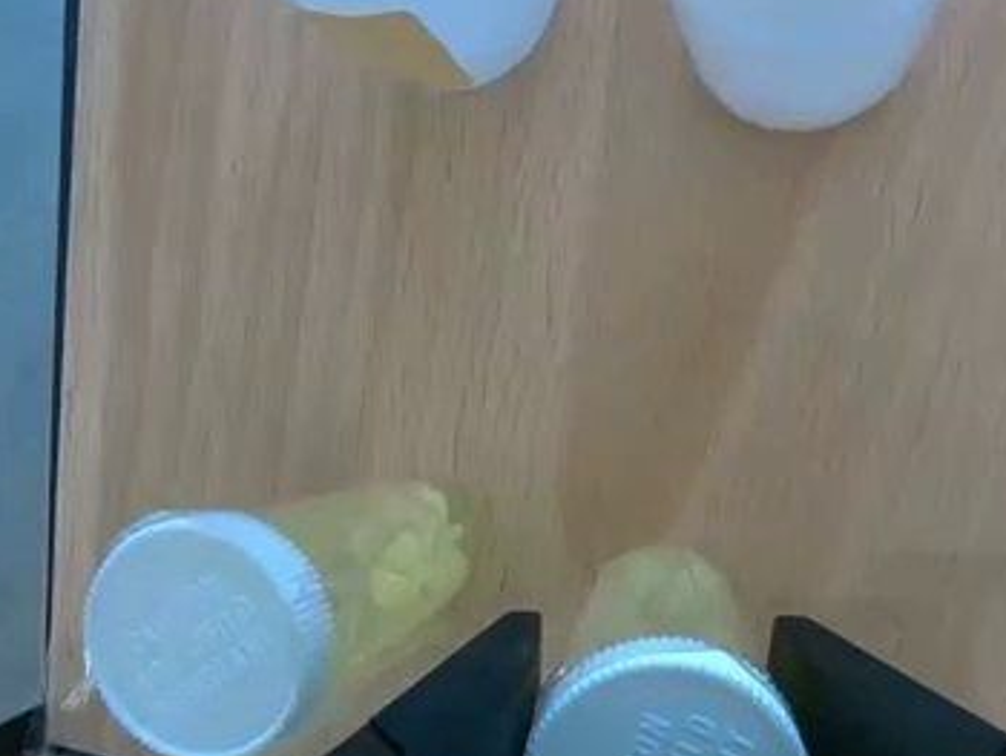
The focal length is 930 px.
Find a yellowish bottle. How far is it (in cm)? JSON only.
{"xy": [251, 605], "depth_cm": 9.7}
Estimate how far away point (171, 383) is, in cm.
16.0
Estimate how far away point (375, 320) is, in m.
0.15
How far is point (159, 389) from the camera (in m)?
0.16
